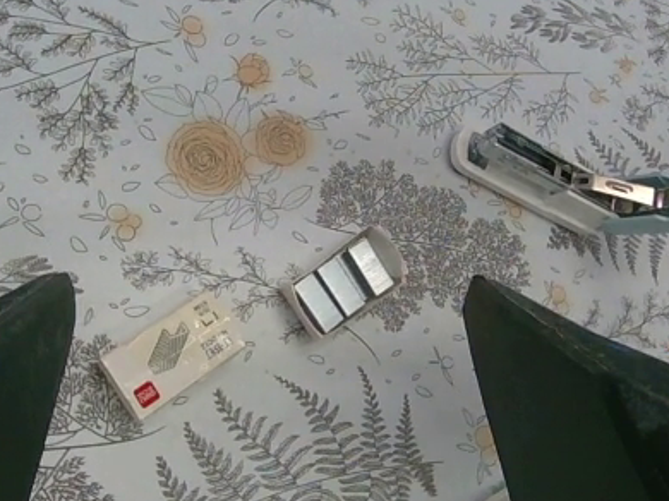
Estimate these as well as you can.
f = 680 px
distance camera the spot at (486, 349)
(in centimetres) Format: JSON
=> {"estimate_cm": 14.0}
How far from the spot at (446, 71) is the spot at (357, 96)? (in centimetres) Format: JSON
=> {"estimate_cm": 6.5}
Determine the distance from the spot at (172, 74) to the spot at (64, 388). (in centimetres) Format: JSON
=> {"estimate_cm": 15.5}
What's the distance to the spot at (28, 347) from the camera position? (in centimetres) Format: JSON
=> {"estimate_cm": 11.9}
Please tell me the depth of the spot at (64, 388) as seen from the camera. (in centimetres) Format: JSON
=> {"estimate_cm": 27.3}
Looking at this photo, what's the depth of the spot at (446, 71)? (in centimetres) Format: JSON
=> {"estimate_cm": 39.5}
